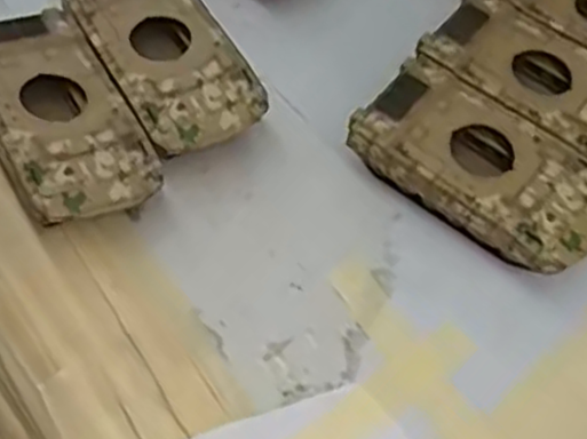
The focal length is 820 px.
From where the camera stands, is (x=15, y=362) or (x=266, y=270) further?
(x=266, y=270)

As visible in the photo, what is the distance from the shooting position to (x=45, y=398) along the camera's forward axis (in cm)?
26.4

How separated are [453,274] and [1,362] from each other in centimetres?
16.4

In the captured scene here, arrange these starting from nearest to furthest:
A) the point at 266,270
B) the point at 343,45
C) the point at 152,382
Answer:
the point at 152,382
the point at 266,270
the point at 343,45

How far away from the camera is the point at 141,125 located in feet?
0.997

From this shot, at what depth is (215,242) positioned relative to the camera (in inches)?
12.03

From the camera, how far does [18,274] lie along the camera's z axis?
27.9cm

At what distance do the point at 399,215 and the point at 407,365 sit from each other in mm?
61

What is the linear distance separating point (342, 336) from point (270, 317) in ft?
0.087

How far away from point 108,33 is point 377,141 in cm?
11.6

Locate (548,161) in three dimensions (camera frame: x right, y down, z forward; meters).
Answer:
(0.096, -0.022, 0.312)

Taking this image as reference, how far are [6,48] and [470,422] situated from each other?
0.710 ft

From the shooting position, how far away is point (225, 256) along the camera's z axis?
303mm

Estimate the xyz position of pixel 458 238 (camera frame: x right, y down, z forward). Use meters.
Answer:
(0.063, 0.007, 0.316)

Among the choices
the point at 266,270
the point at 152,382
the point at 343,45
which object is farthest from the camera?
the point at 343,45

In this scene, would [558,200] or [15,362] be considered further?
[558,200]

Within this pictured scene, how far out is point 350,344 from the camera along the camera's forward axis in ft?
0.955

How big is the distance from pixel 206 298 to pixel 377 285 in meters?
0.063

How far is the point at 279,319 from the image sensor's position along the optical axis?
0.961 ft

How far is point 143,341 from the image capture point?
0.275m

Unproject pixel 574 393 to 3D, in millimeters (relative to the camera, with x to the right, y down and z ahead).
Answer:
(96, 60, 287)

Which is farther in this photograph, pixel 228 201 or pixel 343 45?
pixel 343 45

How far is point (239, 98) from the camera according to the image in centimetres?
31.6
